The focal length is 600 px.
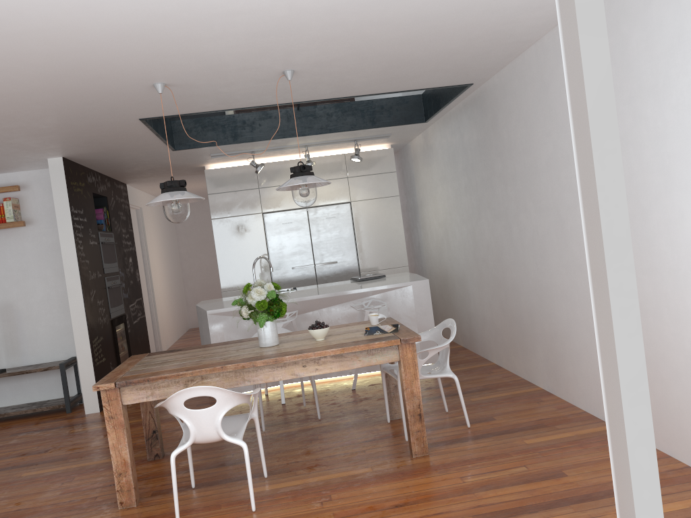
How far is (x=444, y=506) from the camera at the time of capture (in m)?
2.93

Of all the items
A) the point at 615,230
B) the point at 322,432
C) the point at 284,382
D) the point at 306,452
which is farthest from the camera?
the point at 284,382

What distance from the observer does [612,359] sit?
5.75 ft

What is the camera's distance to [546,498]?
2.88 m

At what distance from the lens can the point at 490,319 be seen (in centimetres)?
565

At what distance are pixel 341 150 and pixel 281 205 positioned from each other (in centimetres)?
107

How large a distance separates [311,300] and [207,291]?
6746mm

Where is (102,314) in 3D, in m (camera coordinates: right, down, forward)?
(-2.57, 0.59, 6.33)

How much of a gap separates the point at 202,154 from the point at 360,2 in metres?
4.10

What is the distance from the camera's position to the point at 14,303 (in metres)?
6.26

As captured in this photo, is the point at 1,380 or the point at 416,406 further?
the point at 1,380

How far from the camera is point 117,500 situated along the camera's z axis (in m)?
3.42

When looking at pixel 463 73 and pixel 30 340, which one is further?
pixel 30 340

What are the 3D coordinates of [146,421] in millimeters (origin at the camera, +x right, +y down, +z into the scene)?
(-1392, 1142, 4192)

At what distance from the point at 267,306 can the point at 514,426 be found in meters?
1.79

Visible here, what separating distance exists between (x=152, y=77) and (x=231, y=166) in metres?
3.77

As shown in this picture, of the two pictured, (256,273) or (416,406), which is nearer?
(416,406)

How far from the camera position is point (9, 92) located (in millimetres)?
3614

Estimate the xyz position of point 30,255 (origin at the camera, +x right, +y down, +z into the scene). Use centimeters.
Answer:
(-330, -3, 627)

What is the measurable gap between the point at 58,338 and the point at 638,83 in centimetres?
584

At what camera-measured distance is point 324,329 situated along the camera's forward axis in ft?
12.6

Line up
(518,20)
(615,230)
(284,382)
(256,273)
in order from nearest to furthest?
(615,230)
(518,20)
(284,382)
(256,273)

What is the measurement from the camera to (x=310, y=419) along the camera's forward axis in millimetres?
4674
